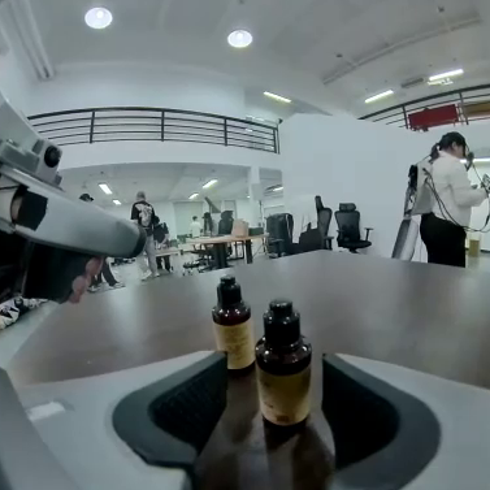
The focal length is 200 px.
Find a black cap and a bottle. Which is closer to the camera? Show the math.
Black cap: at (229, 295), depth ≈ 14.0 cm
Bottle: at (281, 352), depth ≈ 9.3 cm
Depths: 9.3 < 14.0
Closer: bottle
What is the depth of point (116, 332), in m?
0.200
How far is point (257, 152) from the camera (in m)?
4.470
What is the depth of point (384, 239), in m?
3.158
